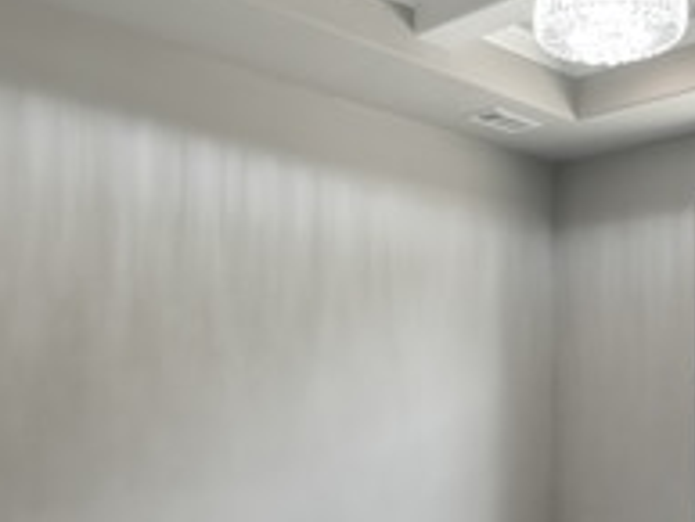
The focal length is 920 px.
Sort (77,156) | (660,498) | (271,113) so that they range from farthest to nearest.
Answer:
(660,498)
(271,113)
(77,156)

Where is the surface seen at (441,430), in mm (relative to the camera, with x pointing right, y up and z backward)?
(463, -832, -4451)

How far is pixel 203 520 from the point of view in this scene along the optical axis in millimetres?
3484

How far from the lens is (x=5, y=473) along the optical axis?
2.96 meters

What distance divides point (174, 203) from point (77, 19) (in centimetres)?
72

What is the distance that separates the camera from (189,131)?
3.56 meters

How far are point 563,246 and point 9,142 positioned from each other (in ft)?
10.2

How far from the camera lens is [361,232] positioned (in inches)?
164

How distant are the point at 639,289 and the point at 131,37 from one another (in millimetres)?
2811

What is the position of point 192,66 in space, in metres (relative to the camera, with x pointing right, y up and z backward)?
(-0.59, 0.73, -3.59)

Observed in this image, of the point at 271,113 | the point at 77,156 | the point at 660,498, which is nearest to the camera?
the point at 77,156

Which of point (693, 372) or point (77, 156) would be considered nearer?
point (77, 156)

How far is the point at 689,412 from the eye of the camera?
14.7ft

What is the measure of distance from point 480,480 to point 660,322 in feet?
3.98

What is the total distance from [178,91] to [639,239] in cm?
253

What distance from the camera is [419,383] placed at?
14.3 ft

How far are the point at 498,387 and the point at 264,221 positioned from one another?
1709mm

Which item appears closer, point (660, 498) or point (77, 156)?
point (77, 156)

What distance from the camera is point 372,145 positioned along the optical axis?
14.0ft

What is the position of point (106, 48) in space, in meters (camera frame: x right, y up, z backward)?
(-0.85, 0.74, -3.33)

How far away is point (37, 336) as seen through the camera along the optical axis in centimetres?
308

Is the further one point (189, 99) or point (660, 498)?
point (660, 498)

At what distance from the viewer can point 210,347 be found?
357 cm
